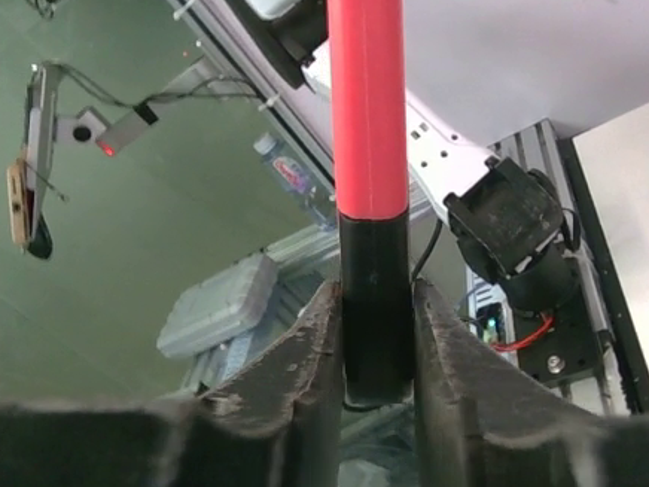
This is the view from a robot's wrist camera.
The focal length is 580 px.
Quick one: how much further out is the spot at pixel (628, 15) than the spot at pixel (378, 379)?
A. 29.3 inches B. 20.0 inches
B.
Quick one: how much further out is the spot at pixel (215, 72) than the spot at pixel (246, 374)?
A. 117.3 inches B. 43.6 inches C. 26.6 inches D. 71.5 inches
C.
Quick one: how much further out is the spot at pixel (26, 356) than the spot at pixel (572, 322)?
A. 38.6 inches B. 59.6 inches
A.
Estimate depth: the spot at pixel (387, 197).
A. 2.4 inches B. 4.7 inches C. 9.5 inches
B.
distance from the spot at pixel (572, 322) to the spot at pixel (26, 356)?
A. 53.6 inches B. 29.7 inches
A.
